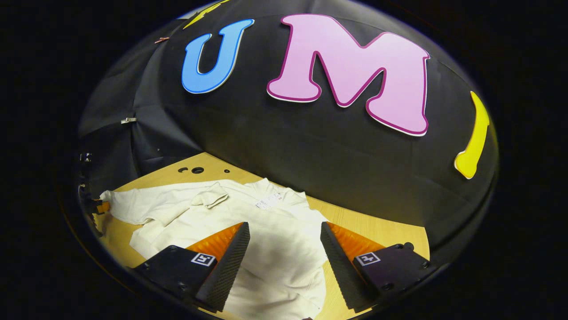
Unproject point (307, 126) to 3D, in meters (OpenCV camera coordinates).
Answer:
(0.050, -0.093, 0.300)

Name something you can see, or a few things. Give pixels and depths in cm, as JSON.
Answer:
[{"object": "table", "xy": [377, 226], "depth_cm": 35.0}, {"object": "garment", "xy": [273, 237], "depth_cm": 28.9}]

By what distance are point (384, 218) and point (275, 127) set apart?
48.7cm

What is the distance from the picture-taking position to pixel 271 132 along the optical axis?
1.166 ft

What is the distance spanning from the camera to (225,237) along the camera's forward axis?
0.343 ft

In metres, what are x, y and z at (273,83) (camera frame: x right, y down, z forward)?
(-0.024, -0.192, 0.257)

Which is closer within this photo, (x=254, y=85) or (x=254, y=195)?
(x=254, y=85)

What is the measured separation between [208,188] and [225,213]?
114 millimetres

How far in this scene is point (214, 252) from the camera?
7.7 cm

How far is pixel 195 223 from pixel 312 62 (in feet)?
1.60

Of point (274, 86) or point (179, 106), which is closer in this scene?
point (274, 86)

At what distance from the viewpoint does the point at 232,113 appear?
0.36 meters

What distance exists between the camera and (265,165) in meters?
0.47

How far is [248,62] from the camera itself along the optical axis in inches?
9.80

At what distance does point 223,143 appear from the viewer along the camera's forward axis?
49.4 cm

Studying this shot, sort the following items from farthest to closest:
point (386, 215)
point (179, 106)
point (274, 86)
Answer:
point (179, 106) → point (386, 215) → point (274, 86)

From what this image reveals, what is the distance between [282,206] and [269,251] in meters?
0.17

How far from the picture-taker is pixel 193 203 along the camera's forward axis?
324 millimetres
